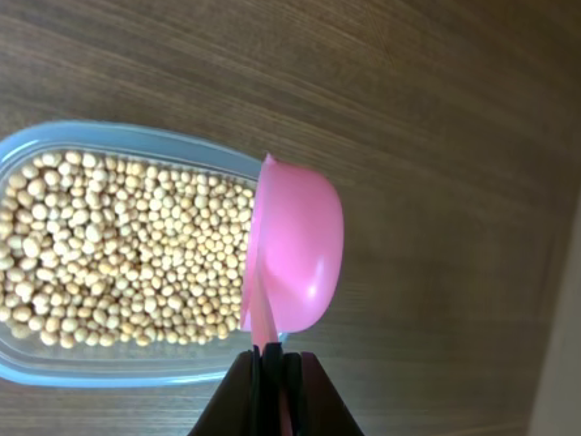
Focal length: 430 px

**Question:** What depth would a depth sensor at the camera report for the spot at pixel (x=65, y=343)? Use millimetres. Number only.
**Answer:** 198

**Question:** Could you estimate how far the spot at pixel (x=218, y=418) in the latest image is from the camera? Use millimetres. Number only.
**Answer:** 63

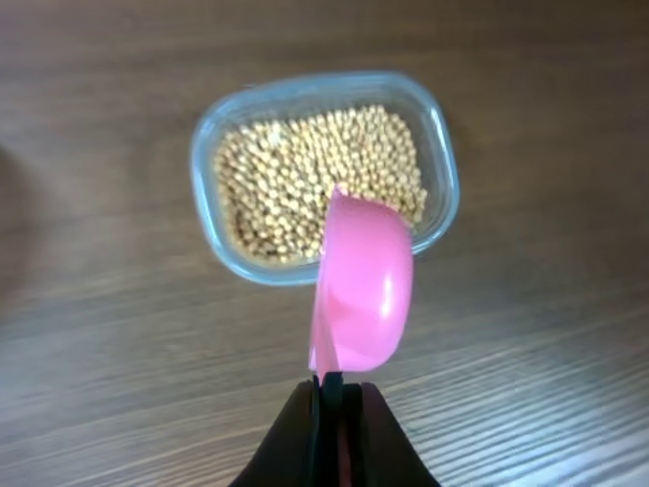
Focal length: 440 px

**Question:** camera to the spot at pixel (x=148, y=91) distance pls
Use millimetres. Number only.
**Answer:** 316

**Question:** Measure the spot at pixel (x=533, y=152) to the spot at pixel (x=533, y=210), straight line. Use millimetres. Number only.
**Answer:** 51

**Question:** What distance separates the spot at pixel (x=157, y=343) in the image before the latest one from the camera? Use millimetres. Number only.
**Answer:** 225

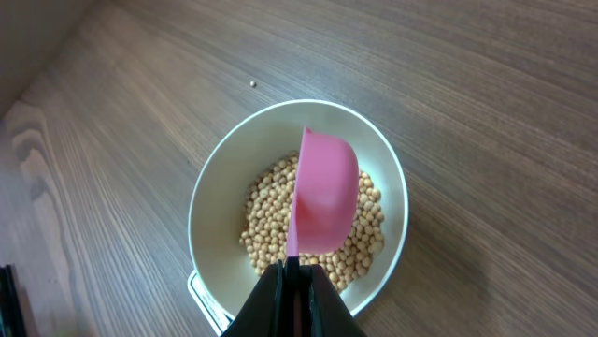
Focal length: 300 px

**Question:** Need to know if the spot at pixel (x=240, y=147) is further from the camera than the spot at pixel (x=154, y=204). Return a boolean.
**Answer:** false

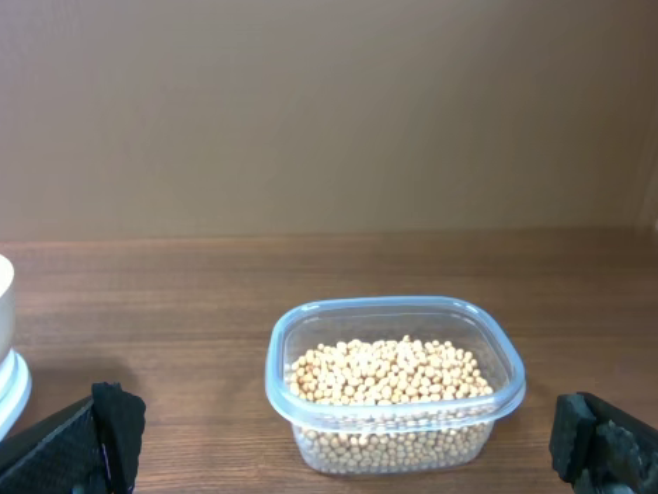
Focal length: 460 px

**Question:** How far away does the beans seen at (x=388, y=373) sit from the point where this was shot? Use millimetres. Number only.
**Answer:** 313

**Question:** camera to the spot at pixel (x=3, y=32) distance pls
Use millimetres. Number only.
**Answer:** 517

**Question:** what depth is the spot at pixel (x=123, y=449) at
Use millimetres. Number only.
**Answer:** 88

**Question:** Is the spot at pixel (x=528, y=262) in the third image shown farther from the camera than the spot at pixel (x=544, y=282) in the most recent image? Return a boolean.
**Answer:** false

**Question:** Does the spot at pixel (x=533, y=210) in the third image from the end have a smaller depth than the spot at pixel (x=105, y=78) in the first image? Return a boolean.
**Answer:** false

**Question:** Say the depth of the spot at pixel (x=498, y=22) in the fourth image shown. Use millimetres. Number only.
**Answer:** 539

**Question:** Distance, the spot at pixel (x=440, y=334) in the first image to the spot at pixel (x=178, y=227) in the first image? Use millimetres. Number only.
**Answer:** 290

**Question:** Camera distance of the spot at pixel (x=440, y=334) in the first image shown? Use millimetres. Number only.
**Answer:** 407

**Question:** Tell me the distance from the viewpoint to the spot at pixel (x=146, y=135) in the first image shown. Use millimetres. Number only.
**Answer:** 193

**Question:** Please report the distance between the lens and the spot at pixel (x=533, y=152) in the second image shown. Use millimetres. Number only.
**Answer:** 378

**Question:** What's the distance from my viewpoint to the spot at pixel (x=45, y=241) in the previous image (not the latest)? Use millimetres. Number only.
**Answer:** 486

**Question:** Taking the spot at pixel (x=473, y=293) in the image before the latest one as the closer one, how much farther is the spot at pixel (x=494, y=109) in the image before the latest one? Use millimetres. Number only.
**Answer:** 37

